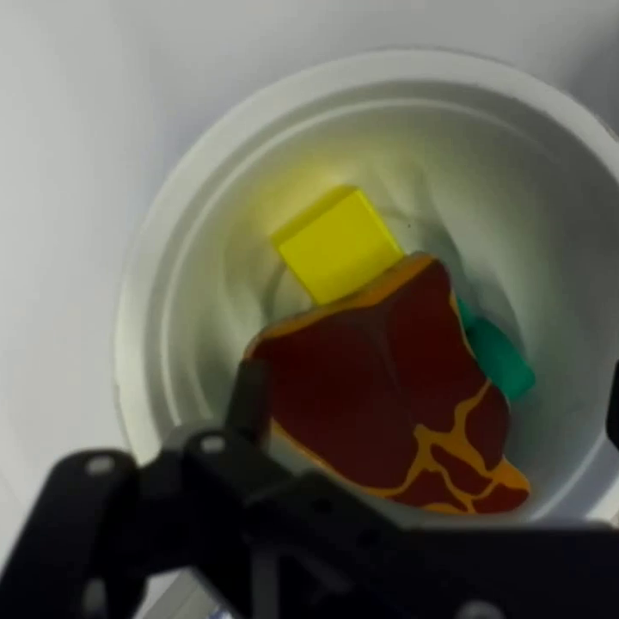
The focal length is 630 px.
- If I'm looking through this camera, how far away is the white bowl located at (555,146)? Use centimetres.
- It's 17.0 cm away.
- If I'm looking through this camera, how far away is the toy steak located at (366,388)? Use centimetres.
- It's 17.9 cm away.
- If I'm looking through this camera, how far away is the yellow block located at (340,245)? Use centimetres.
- It's 19.0 cm away.
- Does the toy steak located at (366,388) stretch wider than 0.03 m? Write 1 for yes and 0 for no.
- 1
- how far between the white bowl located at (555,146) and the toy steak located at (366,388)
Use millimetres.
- Estimated: 84 mm.
